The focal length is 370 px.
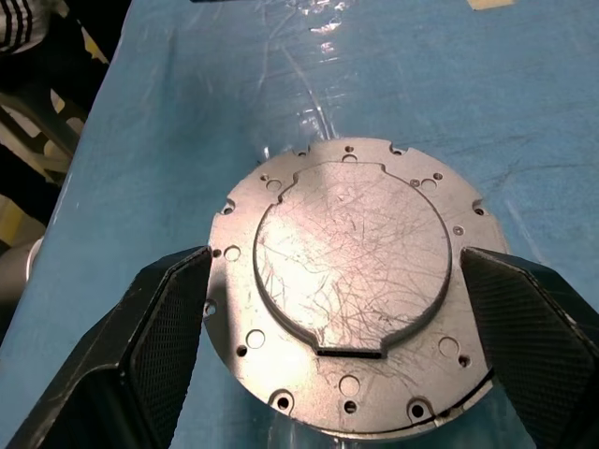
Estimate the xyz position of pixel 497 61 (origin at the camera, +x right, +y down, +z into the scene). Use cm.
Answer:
(10.8, -8.9, 19.4)

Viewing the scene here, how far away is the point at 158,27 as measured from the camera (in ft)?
0.94

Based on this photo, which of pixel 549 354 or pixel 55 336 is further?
pixel 55 336

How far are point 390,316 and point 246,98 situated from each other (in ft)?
0.54

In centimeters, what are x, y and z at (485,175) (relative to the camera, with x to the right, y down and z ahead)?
(8.2, -2.2, 15.7)

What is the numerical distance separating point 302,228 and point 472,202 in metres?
0.05

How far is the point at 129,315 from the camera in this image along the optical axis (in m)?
0.07

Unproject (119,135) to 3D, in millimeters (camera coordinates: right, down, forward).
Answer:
(-104, -55, 220)

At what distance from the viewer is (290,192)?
4.51 inches

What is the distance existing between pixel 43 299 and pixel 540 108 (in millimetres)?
244

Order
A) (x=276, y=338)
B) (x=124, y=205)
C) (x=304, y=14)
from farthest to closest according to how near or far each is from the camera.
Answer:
(x=304, y=14), (x=124, y=205), (x=276, y=338)

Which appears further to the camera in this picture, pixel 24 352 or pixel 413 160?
pixel 24 352

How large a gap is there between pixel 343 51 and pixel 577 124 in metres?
0.13

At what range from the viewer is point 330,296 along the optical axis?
9.4 centimetres

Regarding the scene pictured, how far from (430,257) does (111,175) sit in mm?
173

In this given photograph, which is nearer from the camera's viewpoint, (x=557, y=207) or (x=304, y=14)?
(x=557, y=207)

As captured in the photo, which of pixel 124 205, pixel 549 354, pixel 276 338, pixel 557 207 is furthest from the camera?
pixel 124 205

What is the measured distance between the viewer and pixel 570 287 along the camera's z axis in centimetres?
7.1

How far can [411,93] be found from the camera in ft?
0.63

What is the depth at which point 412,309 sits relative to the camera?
90 mm

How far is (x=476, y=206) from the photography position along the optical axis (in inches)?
4.44

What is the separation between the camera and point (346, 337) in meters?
0.09

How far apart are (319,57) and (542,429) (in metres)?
0.21
